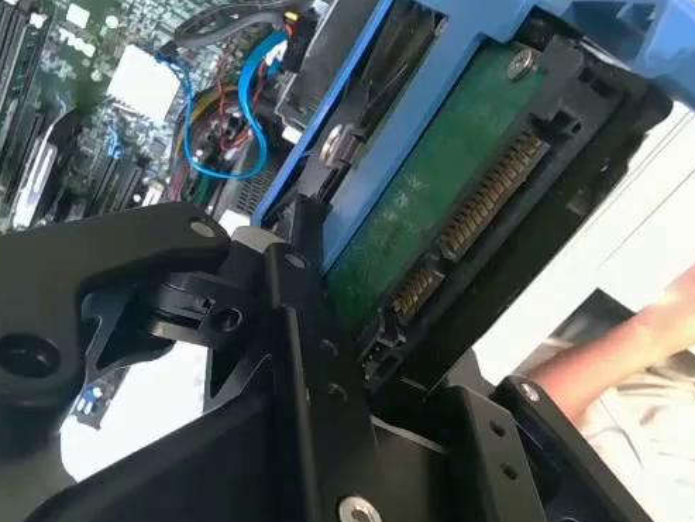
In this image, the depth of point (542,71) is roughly 3.7 inches.
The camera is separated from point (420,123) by 4.7 inches.
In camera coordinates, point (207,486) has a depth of 2.6 inches.
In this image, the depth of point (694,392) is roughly 30.7 inches.
